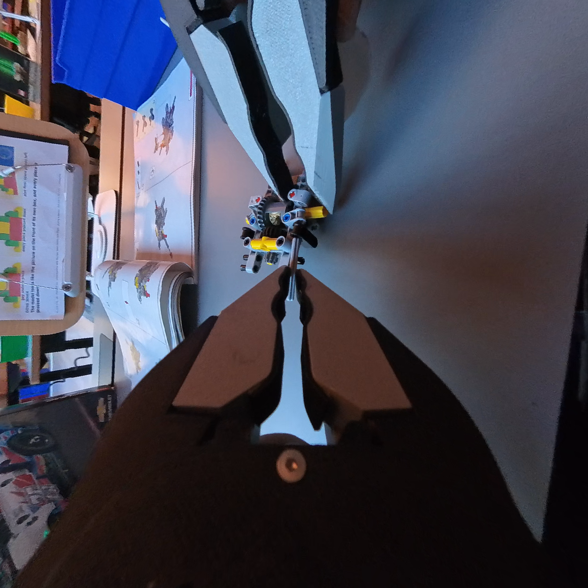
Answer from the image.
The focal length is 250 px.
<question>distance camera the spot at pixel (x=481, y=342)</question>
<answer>11.4 cm</answer>
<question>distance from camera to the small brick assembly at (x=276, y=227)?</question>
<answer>17.1 cm</answer>
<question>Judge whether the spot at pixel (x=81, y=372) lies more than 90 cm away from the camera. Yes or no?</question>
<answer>yes</answer>
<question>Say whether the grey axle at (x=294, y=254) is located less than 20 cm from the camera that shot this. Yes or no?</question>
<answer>yes</answer>
